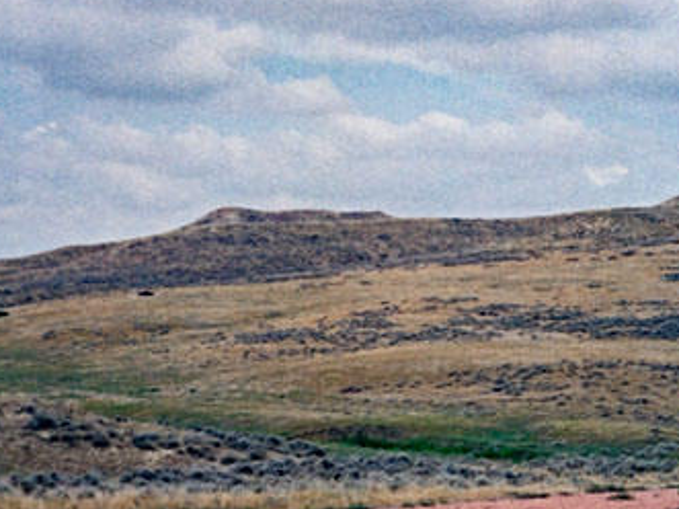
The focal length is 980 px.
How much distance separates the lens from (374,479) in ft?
84.2

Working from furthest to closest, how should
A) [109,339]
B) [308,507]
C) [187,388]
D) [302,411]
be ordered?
[109,339] > [187,388] > [302,411] > [308,507]

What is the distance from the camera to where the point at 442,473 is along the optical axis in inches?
1086

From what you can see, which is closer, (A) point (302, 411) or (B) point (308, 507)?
(B) point (308, 507)

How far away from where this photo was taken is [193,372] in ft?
186

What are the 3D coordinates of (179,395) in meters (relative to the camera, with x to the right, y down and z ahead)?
(-8.04, 7.10, 48.84)

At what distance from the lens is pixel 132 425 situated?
3224 centimetres

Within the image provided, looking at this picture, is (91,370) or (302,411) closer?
(302,411)

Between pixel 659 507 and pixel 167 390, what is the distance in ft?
118

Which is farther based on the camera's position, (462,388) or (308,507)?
(462,388)

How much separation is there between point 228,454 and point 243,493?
920cm

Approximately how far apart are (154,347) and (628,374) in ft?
105

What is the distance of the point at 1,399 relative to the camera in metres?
34.2

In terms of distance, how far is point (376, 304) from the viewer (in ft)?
252

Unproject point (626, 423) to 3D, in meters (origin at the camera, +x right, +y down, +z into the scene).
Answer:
(11.39, 6.74, 38.34)

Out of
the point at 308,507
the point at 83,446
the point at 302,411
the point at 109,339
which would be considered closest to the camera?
the point at 308,507

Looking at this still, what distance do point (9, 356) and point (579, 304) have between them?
4063 centimetres

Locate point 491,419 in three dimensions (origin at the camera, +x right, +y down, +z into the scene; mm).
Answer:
(6292, 6873, 40138)

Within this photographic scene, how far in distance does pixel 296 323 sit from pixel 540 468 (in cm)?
4272

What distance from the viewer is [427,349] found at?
183 ft

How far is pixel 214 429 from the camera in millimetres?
36593

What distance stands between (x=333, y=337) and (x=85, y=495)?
4554cm

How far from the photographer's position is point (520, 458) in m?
34.0
